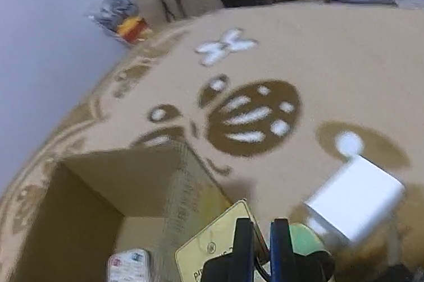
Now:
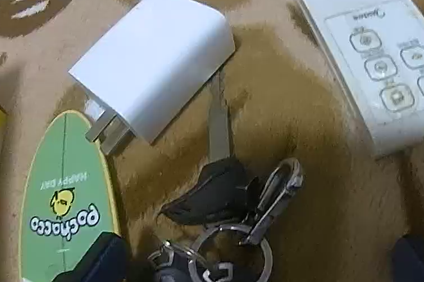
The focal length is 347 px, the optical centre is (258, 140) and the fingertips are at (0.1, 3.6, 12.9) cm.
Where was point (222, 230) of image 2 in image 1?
out of view
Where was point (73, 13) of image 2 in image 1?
[289, 151]
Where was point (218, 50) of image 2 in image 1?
[396, 202]
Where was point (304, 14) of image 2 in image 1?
out of view
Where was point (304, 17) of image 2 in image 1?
out of view
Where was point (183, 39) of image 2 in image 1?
[380, 197]
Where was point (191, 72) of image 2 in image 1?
[384, 216]
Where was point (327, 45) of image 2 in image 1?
out of view
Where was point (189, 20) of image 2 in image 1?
[383, 185]
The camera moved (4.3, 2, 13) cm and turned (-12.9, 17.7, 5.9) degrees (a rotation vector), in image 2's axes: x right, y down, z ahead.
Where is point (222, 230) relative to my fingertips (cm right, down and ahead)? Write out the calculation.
Same point in image 1: out of view, so can't triangulate
Estimated depth ≈ 12.2 cm
Right of the camera = (x - centre x) * depth / focal length = (222 - 258) * 12.2 / 347 = -1.3 cm
Down from the camera = (y - centre y) * depth / focal length = (230 - 140) * 12.2 / 347 = 3.2 cm
Offset = (right, down, depth) - fingertips = (-1.3, 3.2, 12.2) - (0.1, 3.6, 12.9) = (-1.4, -0.4, -0.7) cm
Is that point where the fingertips would close? yes
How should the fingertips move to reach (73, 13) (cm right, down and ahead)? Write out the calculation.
Same point in image 1: (289, 151)
Lens distortion: too large to triangulate
Estimated depth ≈ 19.0 cm
Right of the camera ≈ -12.0 cm
Down from the camera ≈ -8.2 cm
Offset = (right, down, depth) - fingertips = (-12.0, -8.2, 19.0) - (0.1, 3.6, 12.9) = (-12.1, -11.8, 6.1) cm
Is that point where the fingertips would close? no
